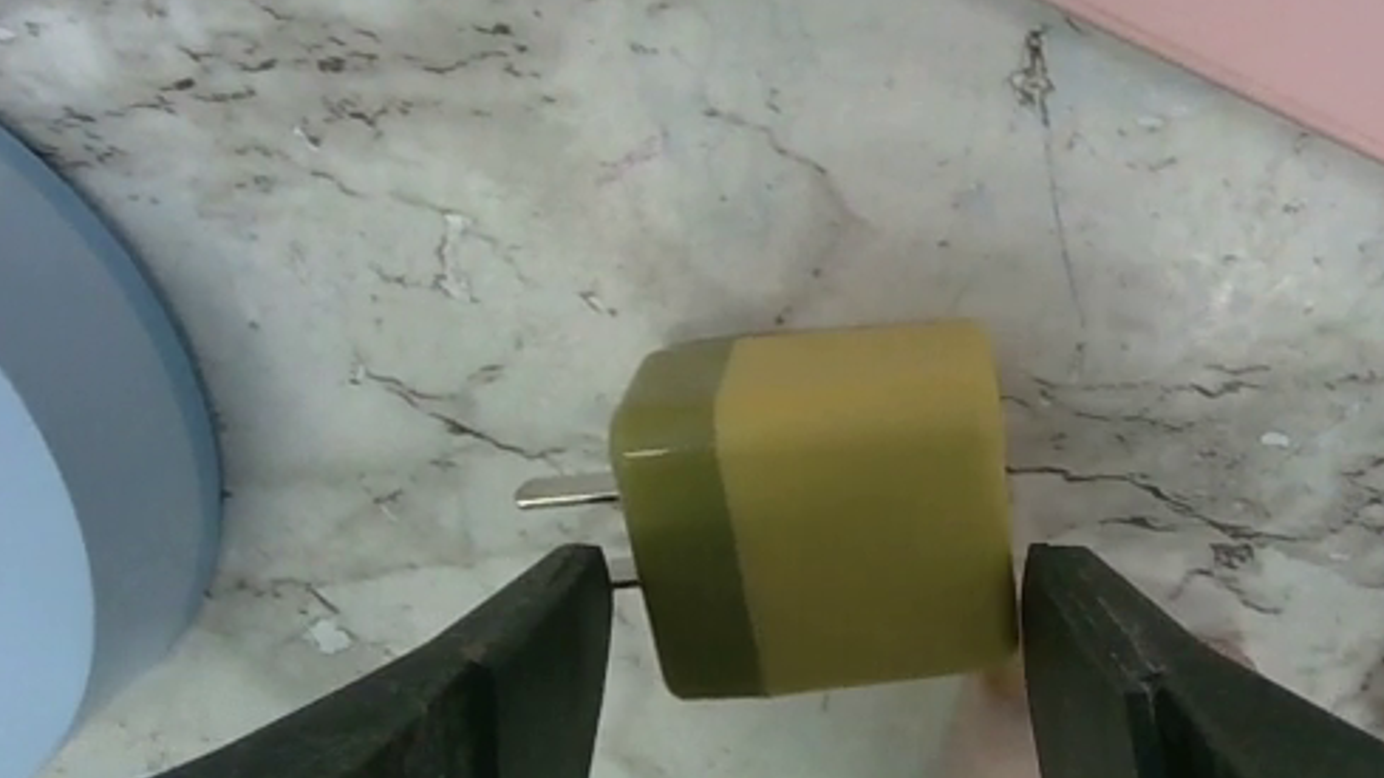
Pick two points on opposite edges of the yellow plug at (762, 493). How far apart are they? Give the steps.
Actual span ≈ 4.3 cm
Endpoints: (752, 338), (777, 694)
Span in pixels = √((777 − 752)² + (694 − 338)²) = 357 px
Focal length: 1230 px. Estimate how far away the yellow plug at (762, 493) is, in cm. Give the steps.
Depth = focal length × actual span ÷ span in pixels = 1230 × 4.3 ÷ 357 = 14.8 cm
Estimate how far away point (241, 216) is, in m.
0.157
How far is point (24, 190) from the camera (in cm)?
14.8
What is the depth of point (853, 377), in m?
0.140
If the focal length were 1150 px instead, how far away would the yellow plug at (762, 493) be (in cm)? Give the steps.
Depth = focal length × actual span ÷ span in pixels = 1150 × 4.3 ÷ 357 = 13.9 cm
